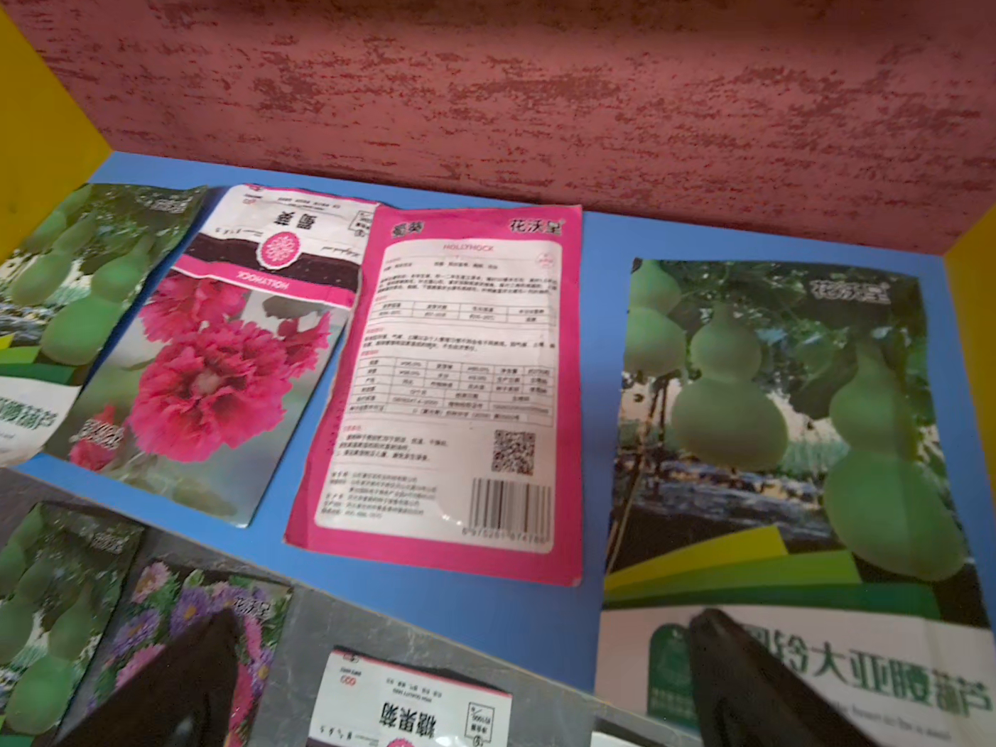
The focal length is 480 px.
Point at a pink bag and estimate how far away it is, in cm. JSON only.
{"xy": [445, 393], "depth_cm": 20.5}
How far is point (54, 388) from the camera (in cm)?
23.6
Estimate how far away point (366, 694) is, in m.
0.284
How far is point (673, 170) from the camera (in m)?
0.373
